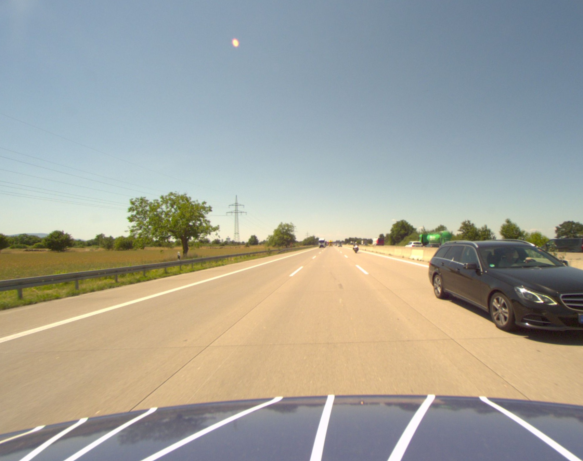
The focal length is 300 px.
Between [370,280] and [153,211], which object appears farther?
[153,211]

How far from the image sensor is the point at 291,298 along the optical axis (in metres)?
9.04

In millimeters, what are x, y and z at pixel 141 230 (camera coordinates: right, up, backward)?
(-16909, -174, -37074)

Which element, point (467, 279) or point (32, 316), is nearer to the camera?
point (467, 279)

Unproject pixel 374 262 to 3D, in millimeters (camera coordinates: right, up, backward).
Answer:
(6680, -2541, -22641)

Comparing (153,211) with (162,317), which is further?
(153,211)

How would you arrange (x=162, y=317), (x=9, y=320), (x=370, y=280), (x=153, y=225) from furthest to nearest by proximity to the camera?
(x=153, y=225) → (x=370, y=280) → (x=9, y=320) → (x=162, y=317)

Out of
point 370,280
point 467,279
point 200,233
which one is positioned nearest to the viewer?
point 467,279

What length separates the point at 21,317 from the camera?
8609mm

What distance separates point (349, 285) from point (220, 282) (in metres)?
6.27

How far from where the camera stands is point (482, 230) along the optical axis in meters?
58.7

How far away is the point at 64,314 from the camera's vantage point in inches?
339

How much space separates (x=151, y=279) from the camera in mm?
15772

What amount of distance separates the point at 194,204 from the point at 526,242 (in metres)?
49.5

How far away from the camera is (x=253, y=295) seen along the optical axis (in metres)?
10.1

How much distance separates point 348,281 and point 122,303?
7.95 m

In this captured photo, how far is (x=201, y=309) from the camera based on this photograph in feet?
26.9

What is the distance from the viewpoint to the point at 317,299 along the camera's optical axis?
867 cm

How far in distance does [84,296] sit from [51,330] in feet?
16.8

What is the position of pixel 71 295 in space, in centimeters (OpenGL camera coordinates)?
(-742, -229, -1124)

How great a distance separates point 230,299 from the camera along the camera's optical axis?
9.52 meters

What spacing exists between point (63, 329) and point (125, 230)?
32.3 meters

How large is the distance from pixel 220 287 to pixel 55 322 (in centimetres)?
539
